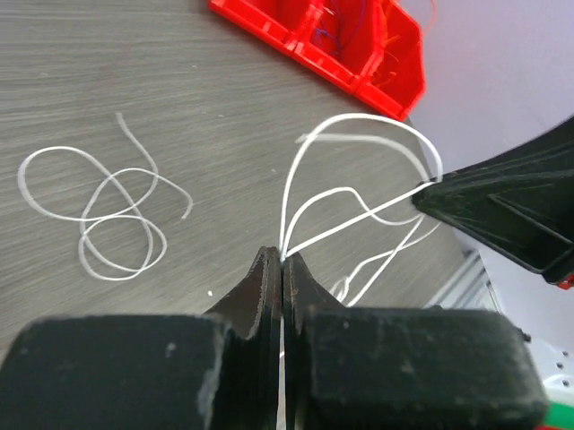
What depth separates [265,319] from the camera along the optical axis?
0.08 m

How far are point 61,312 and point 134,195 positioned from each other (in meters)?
0.12

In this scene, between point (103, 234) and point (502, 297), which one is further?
point (502, 297)

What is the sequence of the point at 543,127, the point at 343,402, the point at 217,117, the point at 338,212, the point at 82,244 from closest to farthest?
the point at 343,402 < the point at 82,244 < the point at 217,117 < the point at 338,212 < the point at 543,127

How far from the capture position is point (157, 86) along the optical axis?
0.37 m

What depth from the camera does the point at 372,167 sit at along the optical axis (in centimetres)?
57.4

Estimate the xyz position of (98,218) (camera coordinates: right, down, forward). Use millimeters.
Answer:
(-168, 1, 310)

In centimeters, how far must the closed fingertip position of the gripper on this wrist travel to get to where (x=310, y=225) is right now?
31.6

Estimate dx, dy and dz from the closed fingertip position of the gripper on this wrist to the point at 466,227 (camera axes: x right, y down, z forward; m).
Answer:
(0.102, -0.013, 0.043)

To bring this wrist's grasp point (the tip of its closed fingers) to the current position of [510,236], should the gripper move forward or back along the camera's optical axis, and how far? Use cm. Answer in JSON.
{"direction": "forward", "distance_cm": 4.5}

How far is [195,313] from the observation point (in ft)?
1.14

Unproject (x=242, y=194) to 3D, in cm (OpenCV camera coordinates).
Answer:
(-5.3, -2.6, 41.0)

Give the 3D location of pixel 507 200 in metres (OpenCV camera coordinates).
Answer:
(0.114, -0.009, 0.182)

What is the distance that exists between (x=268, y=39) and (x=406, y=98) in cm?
26.7

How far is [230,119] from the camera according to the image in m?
0.42

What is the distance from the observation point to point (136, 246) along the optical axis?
1.069 feet

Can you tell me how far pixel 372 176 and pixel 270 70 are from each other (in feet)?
0.75

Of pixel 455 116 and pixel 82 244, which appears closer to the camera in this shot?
pixel 82 244

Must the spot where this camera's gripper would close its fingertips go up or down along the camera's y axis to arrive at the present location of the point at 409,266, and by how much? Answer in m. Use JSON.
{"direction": "down", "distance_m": 0.063}

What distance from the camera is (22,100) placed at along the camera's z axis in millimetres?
296

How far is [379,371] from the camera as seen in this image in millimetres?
31

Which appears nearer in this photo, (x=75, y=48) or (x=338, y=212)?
(x=75, y=48)

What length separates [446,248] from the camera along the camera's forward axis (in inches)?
26.03

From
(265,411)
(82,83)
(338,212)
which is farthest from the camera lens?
(338,212)

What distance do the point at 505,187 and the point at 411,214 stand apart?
0.45 metres

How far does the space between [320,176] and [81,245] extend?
30.8 cm

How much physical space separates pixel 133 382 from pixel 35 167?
332 millimetres
